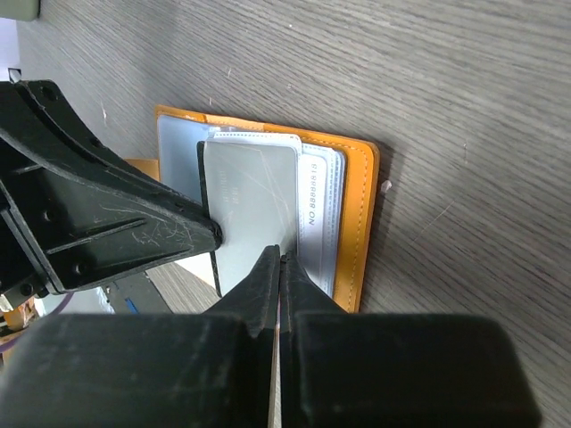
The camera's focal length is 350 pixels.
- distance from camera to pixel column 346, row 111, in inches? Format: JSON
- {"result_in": 5.2}
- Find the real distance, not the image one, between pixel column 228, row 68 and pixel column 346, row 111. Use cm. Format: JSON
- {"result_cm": 7.6}
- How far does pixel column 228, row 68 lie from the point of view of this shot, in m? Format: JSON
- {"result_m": 0.176}
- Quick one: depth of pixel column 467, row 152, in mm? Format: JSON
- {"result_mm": 105}
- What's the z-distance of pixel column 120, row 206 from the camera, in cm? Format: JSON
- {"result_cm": 16.3}
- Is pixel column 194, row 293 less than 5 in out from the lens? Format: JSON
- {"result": false}
